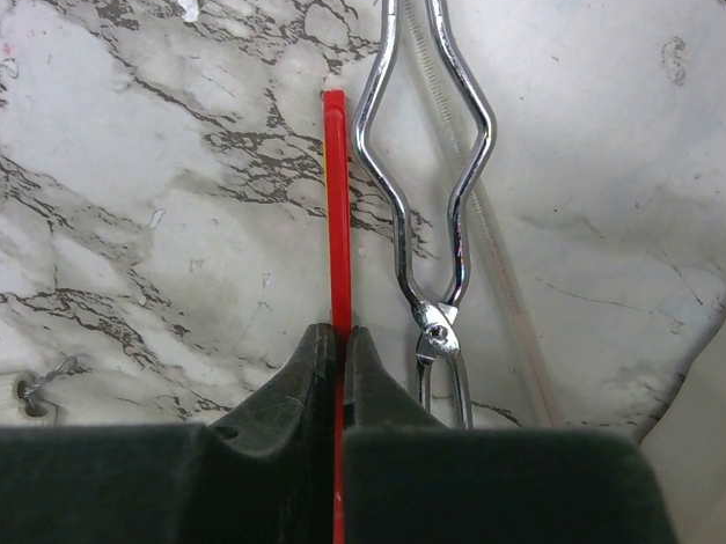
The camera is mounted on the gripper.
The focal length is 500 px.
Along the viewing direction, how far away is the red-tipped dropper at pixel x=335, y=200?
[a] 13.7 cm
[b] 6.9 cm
a
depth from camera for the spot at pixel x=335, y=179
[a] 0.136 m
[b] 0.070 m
a
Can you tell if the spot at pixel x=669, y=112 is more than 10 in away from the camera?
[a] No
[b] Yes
a
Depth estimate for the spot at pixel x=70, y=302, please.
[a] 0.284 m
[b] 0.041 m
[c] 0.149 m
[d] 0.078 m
c
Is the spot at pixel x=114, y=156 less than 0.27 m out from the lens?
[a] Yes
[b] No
a
